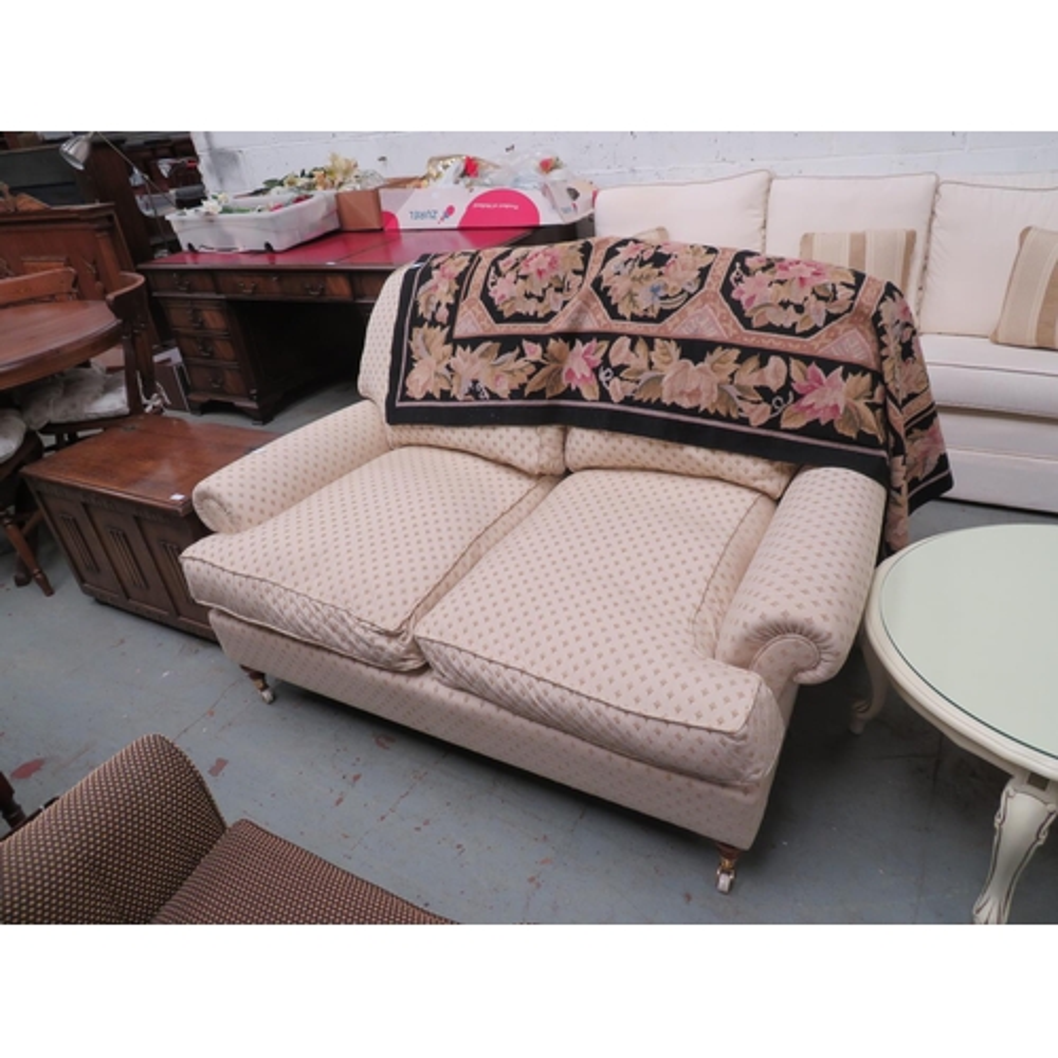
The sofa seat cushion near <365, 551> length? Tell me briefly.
It's 0.77 m long.

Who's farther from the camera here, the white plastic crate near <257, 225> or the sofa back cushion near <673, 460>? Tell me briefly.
My answer is the white plastic crate.

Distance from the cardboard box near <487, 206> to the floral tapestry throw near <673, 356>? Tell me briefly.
The distance is about 1.34 m.

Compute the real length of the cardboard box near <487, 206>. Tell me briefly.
About 0.70 m, I think.

